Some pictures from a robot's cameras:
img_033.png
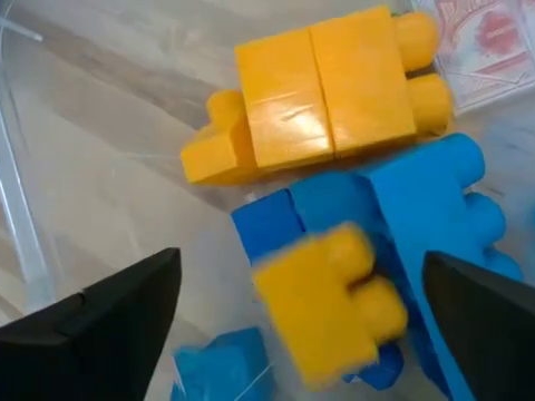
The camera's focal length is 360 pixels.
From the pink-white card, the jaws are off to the left as seen in the photo.
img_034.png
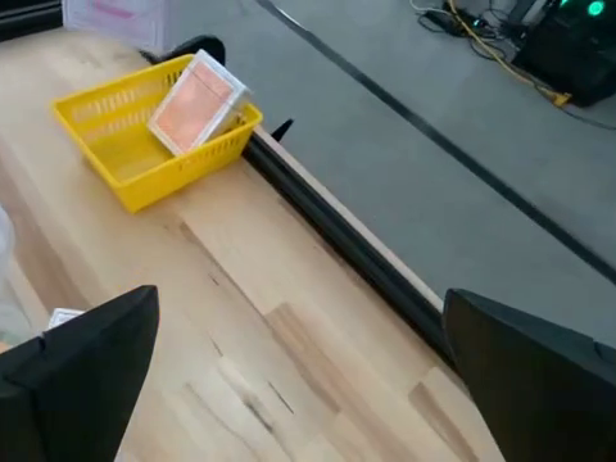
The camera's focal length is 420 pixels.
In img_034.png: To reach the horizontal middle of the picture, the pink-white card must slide right.
